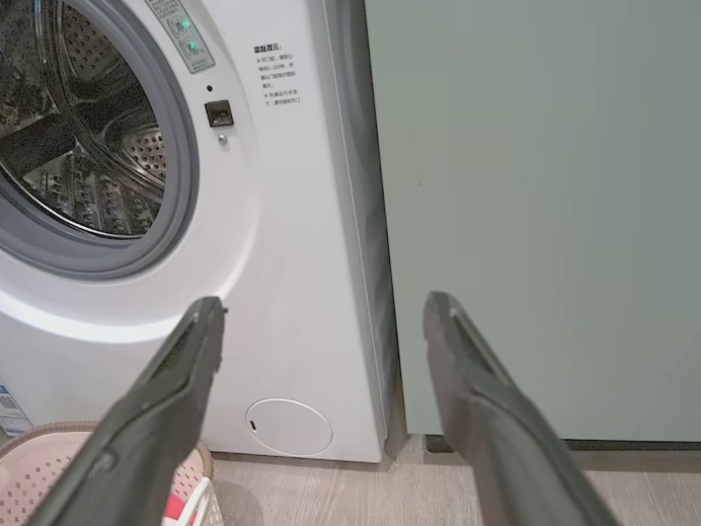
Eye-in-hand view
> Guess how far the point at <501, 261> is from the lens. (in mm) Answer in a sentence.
Measured from the camera, the point at <501, 261> is 464 mm away.
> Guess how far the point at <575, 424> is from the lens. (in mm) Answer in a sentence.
Measured from the camera, the point at <575, 424> is 571 mm away.
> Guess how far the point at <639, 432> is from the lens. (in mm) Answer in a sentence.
Measured from the camera, the point at <639, 432> is 566 mm away.
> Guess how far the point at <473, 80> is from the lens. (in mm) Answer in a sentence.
Measured from the camera, the point at <473, 80> is 376 mm away.
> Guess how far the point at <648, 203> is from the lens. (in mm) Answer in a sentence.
Measured from the camera, the point at <648, 203> is 417 mm away.
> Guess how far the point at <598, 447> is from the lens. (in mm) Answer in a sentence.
Measured from the camera, the point at <598, 447> is 629 mm away.
